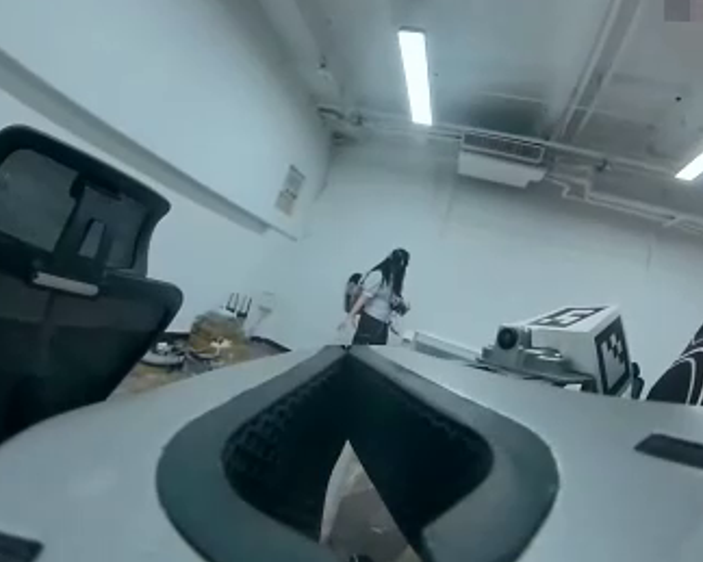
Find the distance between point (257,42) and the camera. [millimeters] 2175 millimeters
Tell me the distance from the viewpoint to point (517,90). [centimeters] 247.0 centimeters
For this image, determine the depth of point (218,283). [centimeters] 308.8 centimeters
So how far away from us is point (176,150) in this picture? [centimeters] 200.1 centimeters
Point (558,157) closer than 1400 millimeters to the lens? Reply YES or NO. NO
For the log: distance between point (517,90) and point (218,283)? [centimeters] 338.6 centimeters
